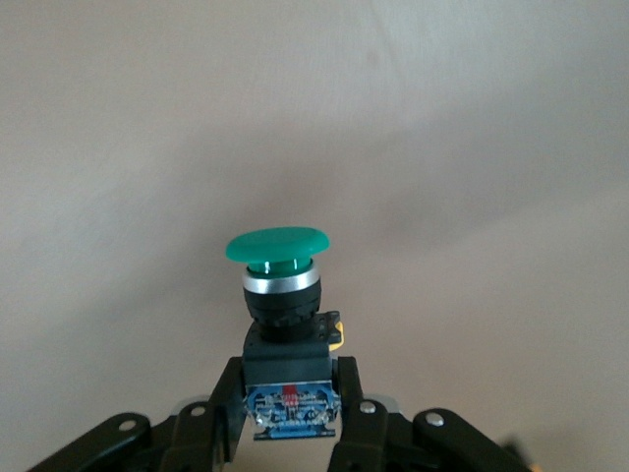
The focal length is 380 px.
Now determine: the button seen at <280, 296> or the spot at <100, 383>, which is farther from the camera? The spot at <100, 383>.
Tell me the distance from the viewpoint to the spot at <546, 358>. 0.288 meters.
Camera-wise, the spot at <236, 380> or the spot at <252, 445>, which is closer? The spot at <236, 380>.
